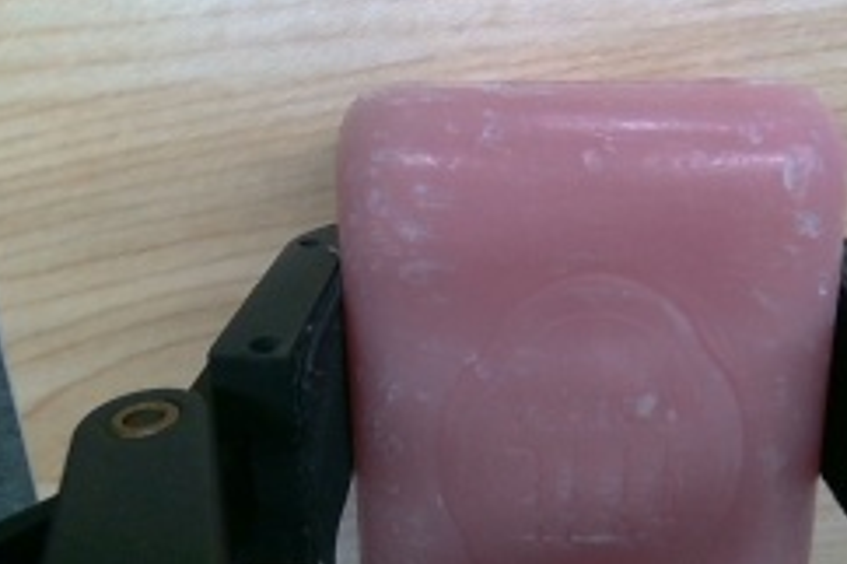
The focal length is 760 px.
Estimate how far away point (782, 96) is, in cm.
7.2
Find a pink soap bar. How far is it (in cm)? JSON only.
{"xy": [593, 225], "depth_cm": 7.0}
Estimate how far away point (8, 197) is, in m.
0.108
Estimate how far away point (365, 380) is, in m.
0.076
